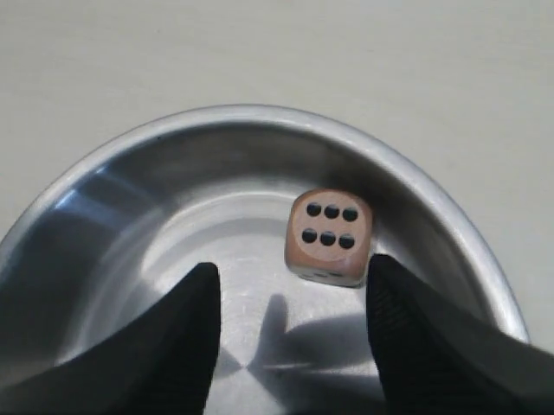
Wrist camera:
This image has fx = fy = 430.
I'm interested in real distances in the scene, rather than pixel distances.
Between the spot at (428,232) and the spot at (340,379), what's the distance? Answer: Best guess: 6.5 cm.
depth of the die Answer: The depth is 14.3 cm.
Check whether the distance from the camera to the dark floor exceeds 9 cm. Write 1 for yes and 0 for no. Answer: I can't see the dark floor here.
